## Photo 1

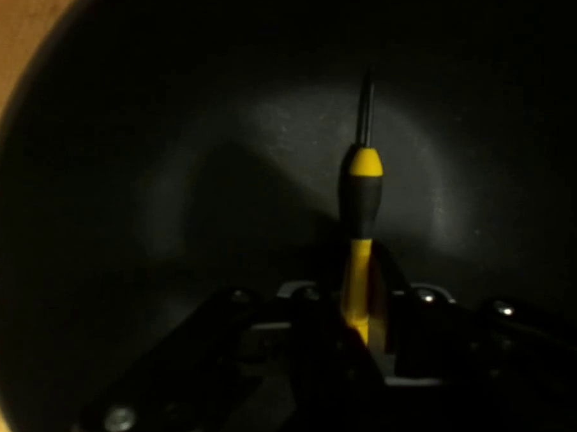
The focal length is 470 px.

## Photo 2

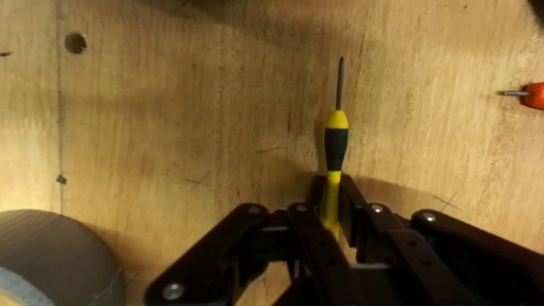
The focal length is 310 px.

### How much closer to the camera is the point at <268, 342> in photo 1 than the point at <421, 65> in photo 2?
0.048 metres

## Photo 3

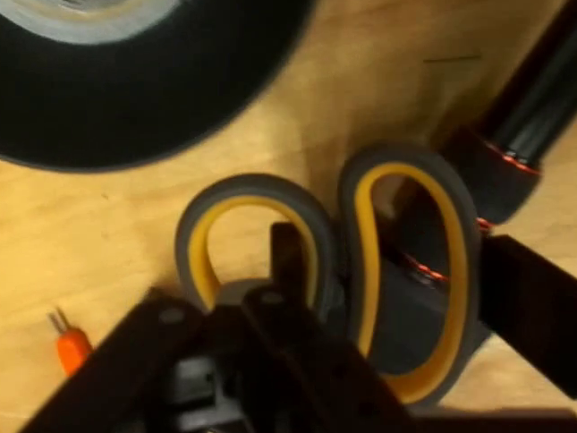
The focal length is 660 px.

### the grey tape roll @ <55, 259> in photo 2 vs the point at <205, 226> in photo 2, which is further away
the point at <205, 226> in photo 2

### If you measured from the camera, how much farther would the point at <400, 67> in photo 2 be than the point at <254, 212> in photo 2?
0.044 metres

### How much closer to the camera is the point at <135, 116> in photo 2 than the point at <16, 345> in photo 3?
0.182 metres

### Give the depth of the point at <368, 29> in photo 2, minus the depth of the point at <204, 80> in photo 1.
0.029 metres

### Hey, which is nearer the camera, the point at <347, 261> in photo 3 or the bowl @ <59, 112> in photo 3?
the point at <347, 261> in photo 3

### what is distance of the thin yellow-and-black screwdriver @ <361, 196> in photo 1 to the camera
0.156 metres

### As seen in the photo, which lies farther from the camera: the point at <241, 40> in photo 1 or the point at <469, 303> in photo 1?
the point at <469, 303> in photo 1

